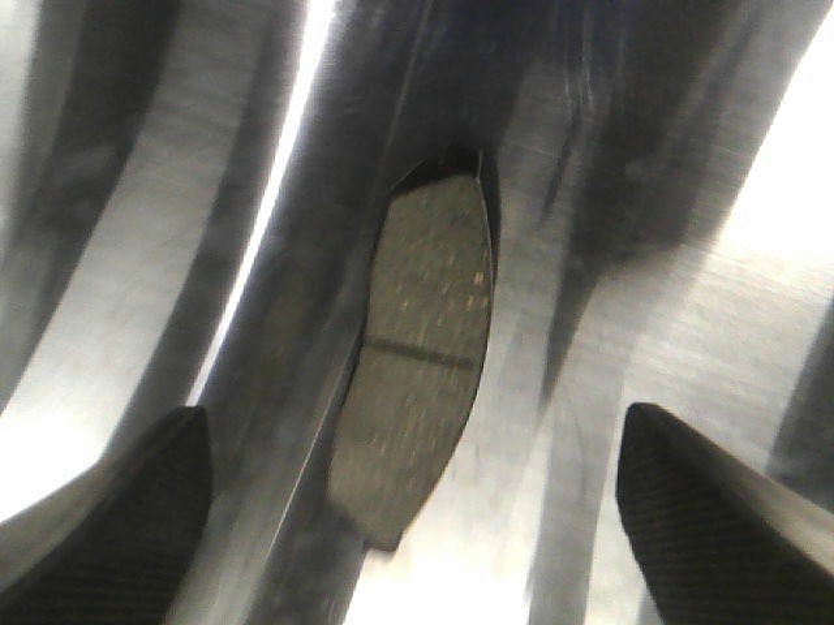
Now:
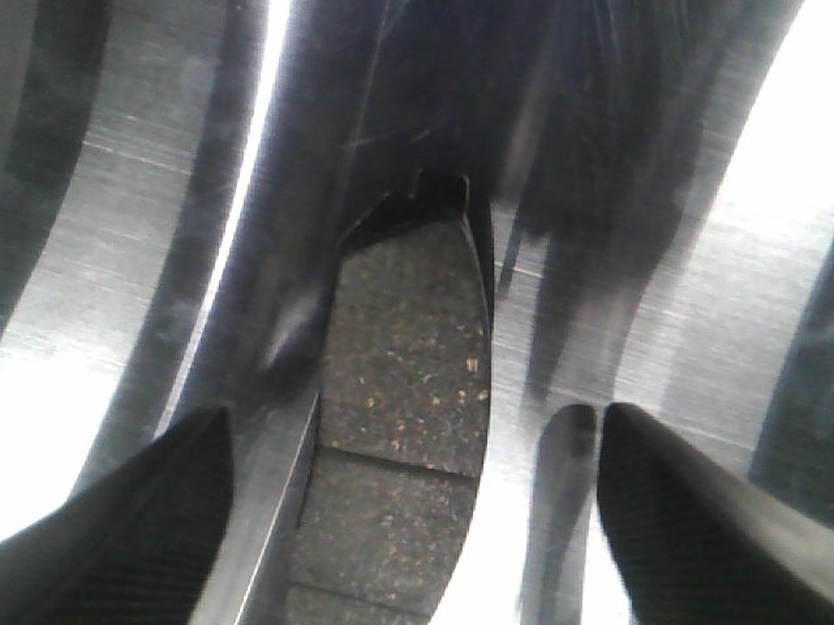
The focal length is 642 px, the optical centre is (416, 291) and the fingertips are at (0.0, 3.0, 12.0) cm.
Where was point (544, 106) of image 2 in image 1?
[534, 103]
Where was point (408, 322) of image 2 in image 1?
[434, 246]
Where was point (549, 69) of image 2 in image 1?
[538, 78]
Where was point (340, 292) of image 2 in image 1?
[387, 224]
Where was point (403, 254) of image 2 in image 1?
[433, 197]
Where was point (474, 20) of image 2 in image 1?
[489, 44]
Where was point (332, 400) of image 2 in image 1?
[376, 305]
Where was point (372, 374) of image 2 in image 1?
[406, 285]
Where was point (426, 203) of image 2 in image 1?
[449, 162]
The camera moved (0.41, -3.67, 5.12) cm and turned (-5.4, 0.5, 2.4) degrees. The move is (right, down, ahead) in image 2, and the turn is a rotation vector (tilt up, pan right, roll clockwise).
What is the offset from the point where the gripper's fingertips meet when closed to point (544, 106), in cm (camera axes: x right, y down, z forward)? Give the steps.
Match in image 1: (534, 103)
Lens distortion: small
Corrected for the turn = (534, 103) rotated by (5.4, -0.5, -2.4) degrees = (523, 31)
Shift in y = 31 - 106 = -75 px
Pixels from centre = 31 - 291 = -260 px
Depth = (focal length · move down - pixels from centre · move ahead) / shift = (642 · (-3.67) - (-260) · 5.12) / (-75) = (-2356.14 - (-1331.2)) / (-75) = -1024.94 / (-75) = 13.7 cm
Right of the camera = (x - centre x) · depth / focal length = (544 - 416) · 13.7 / 642 = 2.7 cm
Down from the camera = (y - centre y) · depth / focal length = (106 - 291) · 13.7 / 642 = -3.9 cm
Offset = (right, down, depth) - fingertips = (2.7, -3.9, 13.7) - (0.0, 3.0, 12.0) = (2.7, -6.9, 1.7) cm
Between the fingers? no
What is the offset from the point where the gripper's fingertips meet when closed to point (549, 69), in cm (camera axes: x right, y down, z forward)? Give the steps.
Match in image 1: (538, 78)
Lens distortion: small
Corrected for the turn = (538, 78) rotated by (5.4, -0.5, -2.4) degrees = (526, 4)
Shift in y = 4 - 69 = -65 px
Pixels from centre = 4 - 291 = -287 px
Depth = (focal length · move down - pixels from centre · move ahead) / shift = (642 · (-3.67) - (-287) · 5.12) / (-65) = (-2356.14 - (-1469.44)) / (-65) = -886.7 / (-65) = 13.6 cm
Right of the camera = (x - centre x) · depth / focal length = (549 - 416) · 13.6 / 642 = 2.8 cm
Down from the camera = (y - centre y) · depth / focal length = (69 - 291) · 13.6 / 642 = -4.7 cm
Offset = (right, down, depth) - fingertips = (2.8, -4.7, 13.6) - (0.0, 3.0, 12.0) = (2.8, -7.7, 1.6) cm
Between the fingers? no
